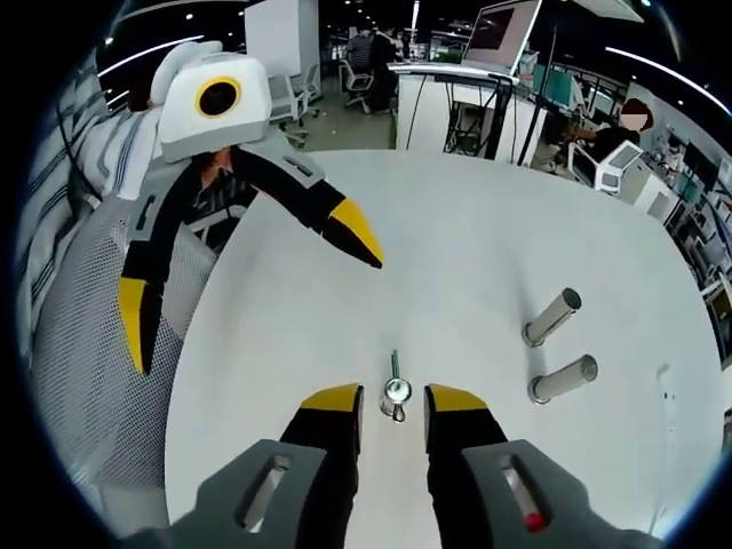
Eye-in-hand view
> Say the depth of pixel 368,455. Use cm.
13.5 cm.
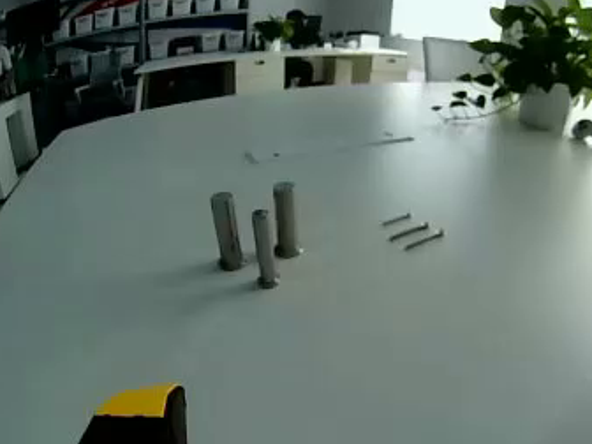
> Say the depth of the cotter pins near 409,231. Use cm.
35.6 cm.
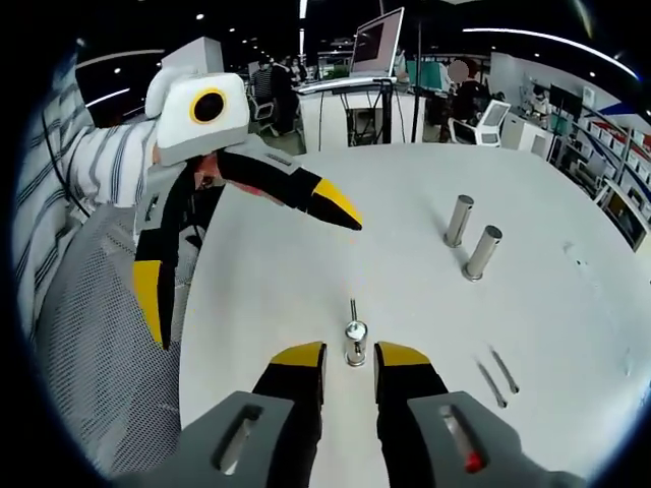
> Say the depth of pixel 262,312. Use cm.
19.7 cm.
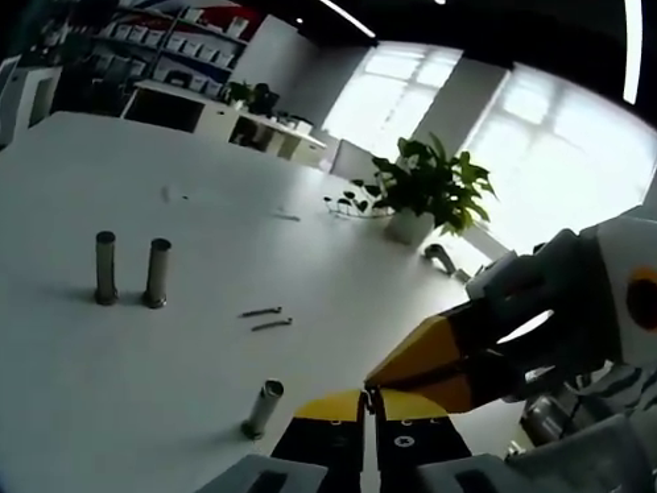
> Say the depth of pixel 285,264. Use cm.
41.5 cm.
